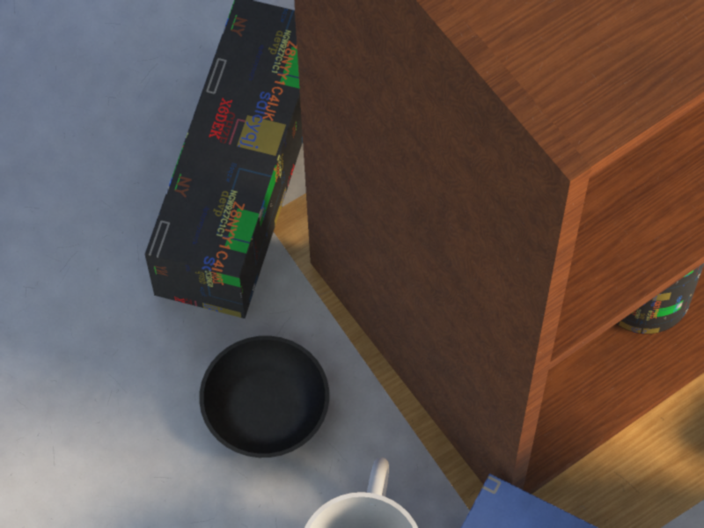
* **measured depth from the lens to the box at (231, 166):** 1.47 m
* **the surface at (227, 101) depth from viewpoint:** 1.49 m
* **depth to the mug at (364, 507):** 1.37 m
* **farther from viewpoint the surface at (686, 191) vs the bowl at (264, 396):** The bowl at (264, 396)
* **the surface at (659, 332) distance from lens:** 1.48 m
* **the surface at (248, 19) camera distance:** 1.52 m
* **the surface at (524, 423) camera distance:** 1.28 m
